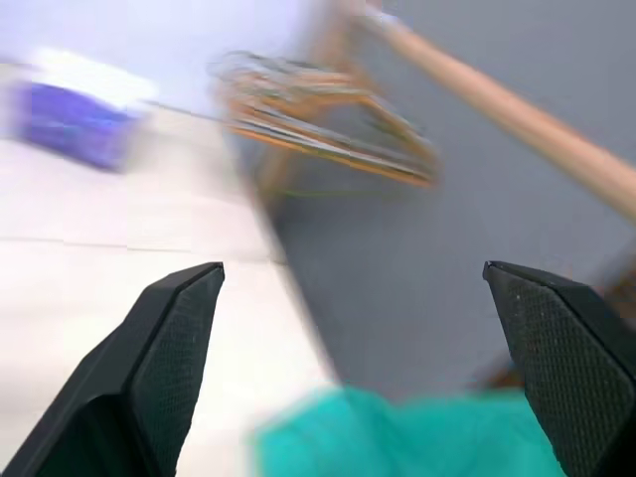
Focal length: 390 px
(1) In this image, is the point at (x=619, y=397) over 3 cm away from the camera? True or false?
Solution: True
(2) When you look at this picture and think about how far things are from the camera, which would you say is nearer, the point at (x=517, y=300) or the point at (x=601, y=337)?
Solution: point at (x=601, y=337)
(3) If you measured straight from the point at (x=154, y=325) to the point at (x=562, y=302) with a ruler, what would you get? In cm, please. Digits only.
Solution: 7.6
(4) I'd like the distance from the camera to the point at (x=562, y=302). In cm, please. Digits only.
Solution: 7.4
